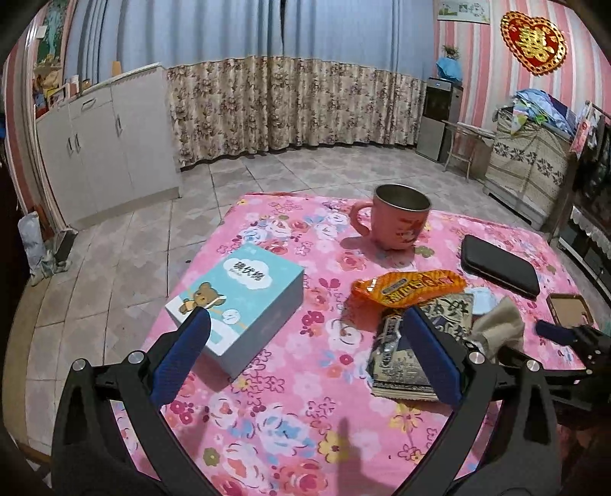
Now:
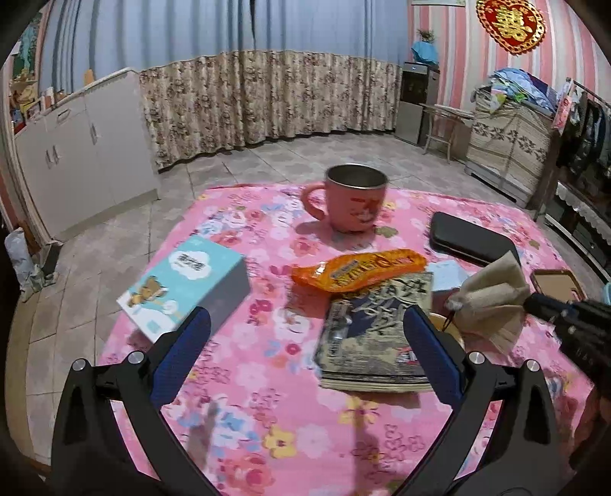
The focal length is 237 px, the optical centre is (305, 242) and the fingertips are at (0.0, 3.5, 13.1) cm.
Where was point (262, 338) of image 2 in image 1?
[316, 349]
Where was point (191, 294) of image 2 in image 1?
[253, 304]
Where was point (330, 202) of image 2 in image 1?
[376, 220]
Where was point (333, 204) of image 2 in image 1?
[379, 222]
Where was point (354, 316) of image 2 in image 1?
[404, 331]
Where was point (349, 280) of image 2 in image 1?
[400, 296]
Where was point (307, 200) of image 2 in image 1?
[355, 217]
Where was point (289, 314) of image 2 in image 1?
[341, 326]
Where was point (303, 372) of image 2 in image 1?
[356, 382]
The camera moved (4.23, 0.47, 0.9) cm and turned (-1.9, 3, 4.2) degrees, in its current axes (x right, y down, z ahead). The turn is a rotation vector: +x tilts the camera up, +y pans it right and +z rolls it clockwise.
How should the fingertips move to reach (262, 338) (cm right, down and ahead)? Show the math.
Same point in image 1: (316, 349)
Lens distortion: too large to triangulate
Depth by eye ≈ 18.5 cm
Right of the camera ≈ -3.6 cm
Down from the camera ≈ 8.1 cm
From the fingertips = (right, down, depth) - fingertips = (-3.6, 8.1, 18.5) - (0.0, 3.5, 13.1) = (-3.6, 4.6, 5.4) cm
If I closed now, would that point be between the fingertips? no
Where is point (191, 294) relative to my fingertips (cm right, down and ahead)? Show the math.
Same point in image 1: (253, 304)
Lens distortion: too large to triangulate
Depth by eye ≈ 16.2 cm
Right of the camera ≈ -8.6 cm
Down from the camera ≈ 4.0 cm
From the fingertips = (right, down, depth) - fingertips = (-8.6, 4.0, 16.2) - (0.0, 3.5, 13.1) = (-8.6, 0.5, 3.1) cm
If I closed now, would that point be between the fingertips? no
